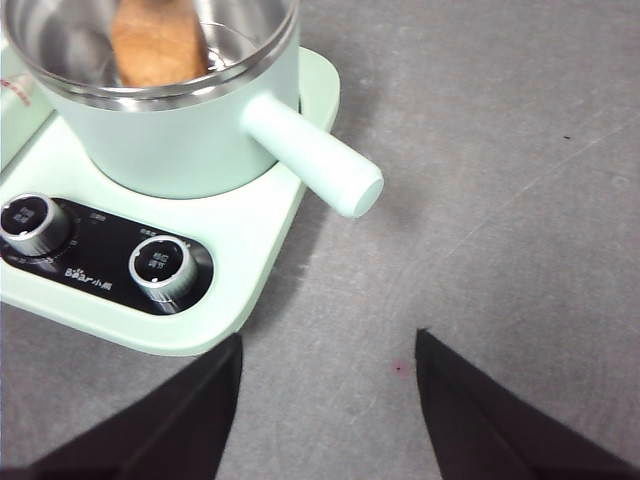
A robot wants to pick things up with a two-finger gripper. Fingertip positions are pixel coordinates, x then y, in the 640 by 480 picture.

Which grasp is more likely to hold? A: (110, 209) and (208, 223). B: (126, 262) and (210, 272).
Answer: B

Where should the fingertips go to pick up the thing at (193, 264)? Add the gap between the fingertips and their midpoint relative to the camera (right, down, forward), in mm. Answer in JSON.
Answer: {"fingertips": [[128, 252], [208, 288]], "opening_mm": 55, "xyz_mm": [-94, 19, 265]}

